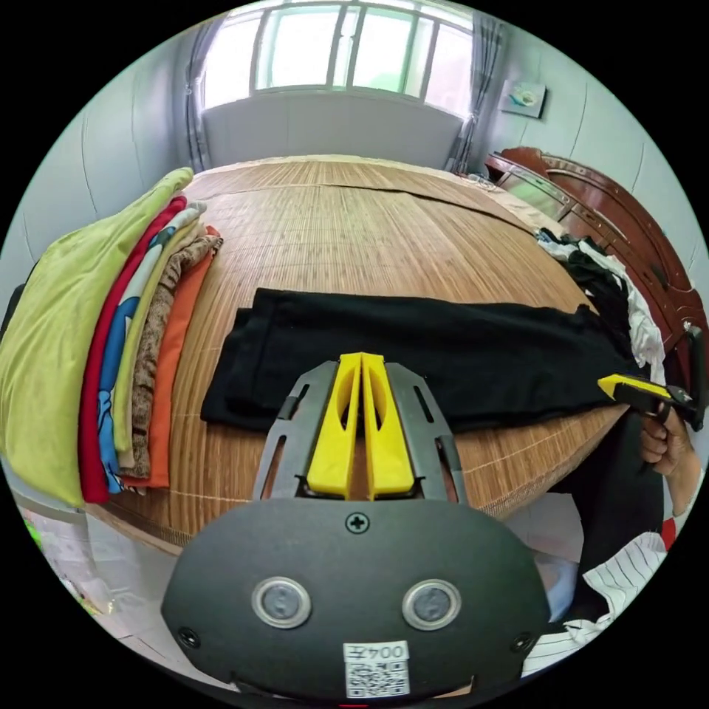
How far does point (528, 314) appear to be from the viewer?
0.919 feet

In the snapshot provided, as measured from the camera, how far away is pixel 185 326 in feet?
0.735

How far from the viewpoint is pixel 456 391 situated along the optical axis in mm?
210

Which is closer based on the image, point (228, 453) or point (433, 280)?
point (228, 453)

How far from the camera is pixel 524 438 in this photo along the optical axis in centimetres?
19.7

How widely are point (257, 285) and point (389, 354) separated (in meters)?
0.220

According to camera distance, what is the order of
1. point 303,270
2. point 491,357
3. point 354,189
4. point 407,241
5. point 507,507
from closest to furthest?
1. point 507,507
2. point 491,357
3. point 303,270
4. point 407,241
5. point 354,189

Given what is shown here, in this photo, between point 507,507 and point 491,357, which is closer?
point 507,507

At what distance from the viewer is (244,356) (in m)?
0.206

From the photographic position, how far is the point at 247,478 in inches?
5.86

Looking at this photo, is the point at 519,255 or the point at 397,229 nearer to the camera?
the point at 397,229

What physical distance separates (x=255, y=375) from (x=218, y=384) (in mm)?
44

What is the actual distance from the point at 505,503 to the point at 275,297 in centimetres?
35.6

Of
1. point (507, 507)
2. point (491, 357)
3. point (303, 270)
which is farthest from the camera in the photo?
point (303, 270)

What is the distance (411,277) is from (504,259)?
1.196 feet

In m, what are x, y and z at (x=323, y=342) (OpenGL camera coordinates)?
(-0.039, 0.020, -0.226)

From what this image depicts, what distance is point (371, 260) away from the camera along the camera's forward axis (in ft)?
1.139

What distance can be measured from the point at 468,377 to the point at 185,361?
339mm

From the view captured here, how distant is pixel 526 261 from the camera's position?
497 mm

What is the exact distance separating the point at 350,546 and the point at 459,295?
0.372 m

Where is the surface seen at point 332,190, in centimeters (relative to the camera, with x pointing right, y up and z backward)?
(-8.7, 57.5, -56.4)

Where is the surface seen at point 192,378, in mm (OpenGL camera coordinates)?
(-189, -21, -192)

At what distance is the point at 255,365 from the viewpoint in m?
0.201
